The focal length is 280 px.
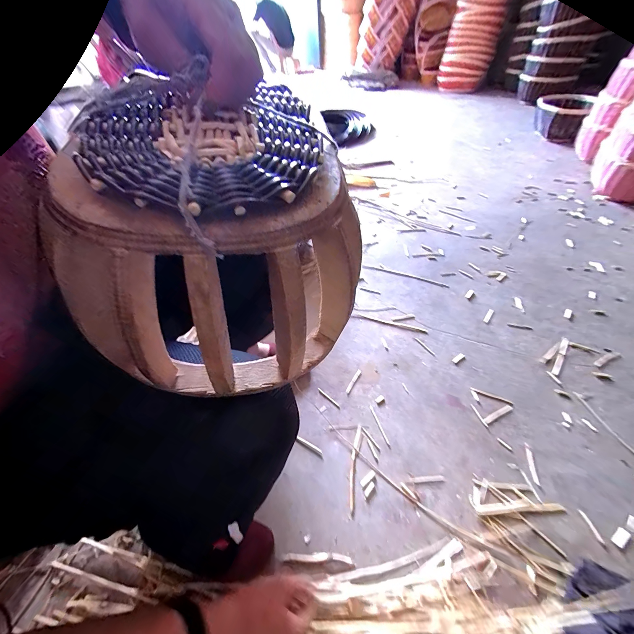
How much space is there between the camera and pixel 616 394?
2.229 ft

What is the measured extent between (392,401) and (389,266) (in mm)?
524

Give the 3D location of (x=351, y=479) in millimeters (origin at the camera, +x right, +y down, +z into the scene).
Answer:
(73, 342, 588)

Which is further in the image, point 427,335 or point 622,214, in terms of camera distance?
point 622,214

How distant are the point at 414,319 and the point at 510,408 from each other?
1.069ft

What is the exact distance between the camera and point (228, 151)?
0.190 meters

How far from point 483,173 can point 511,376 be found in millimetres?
1327

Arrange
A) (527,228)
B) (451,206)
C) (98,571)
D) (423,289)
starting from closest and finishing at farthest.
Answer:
(98,571), (423,289), (527,228), (451,206)

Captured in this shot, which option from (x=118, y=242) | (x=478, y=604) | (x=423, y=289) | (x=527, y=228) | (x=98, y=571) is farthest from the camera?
(x=527, y=228)

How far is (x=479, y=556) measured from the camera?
0.487 m

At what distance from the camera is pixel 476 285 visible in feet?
3.079

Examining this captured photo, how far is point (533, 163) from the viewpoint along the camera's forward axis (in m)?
1.547

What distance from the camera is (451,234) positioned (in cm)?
114.9

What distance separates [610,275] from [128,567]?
154.6 cm

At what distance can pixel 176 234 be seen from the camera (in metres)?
0.155

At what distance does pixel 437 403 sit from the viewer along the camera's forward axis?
0.688 metres

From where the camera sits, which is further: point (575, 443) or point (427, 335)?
point (427, 335)

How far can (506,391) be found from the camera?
694 millimetres

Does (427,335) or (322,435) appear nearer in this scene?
(322,435)

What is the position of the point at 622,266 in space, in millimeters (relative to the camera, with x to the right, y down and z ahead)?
(1062, -175, 969)

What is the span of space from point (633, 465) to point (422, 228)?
3.129 ft

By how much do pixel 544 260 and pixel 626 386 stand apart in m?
0.508

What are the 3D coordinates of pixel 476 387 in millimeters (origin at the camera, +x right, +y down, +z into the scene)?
(408, 181, 712)
